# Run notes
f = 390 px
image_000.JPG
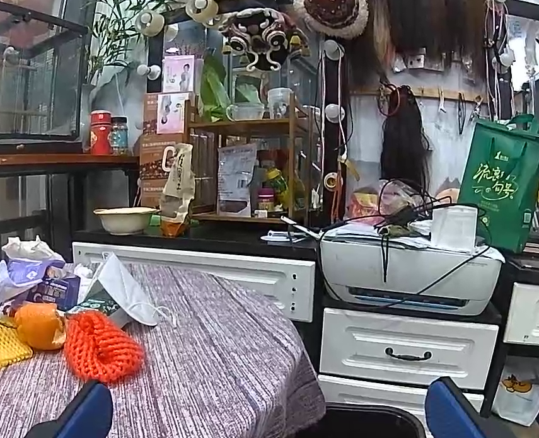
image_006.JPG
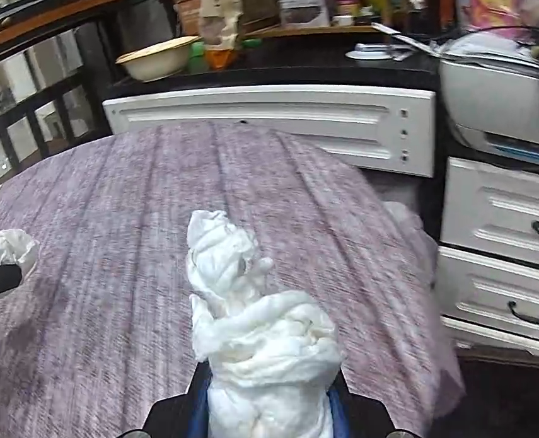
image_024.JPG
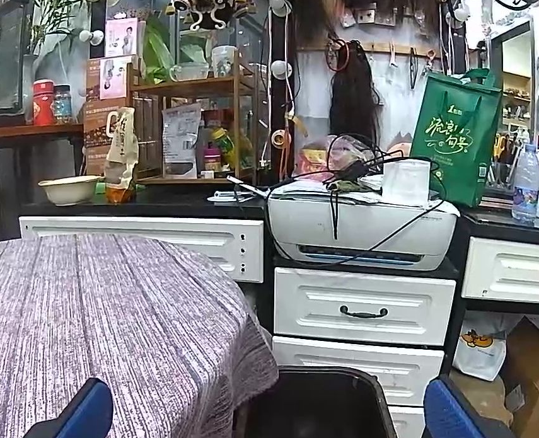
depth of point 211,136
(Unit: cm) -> 116.2 centimetres
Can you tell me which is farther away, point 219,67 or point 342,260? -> point 219,67
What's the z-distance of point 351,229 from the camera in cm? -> 79.8 centimetres
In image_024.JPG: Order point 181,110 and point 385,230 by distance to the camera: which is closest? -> point 385,230
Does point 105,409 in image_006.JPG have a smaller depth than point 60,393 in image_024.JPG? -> yes
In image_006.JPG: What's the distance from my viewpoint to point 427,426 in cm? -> 16.1 centimetres
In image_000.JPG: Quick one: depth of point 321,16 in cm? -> 106.0 centimetres
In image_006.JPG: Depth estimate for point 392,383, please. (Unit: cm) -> 18.2 centimetres
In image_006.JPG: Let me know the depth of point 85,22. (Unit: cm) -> 116.4 centimetres
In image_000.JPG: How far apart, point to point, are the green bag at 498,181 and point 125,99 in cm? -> 142.9 centimetres
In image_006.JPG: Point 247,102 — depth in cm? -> 69.8 centimetres
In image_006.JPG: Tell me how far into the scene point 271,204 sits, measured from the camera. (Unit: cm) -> 34.5 centimetres
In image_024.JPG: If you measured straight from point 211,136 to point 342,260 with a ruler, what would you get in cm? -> 57.6 centimetres
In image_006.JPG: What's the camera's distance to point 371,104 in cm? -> 58.0 centimetres
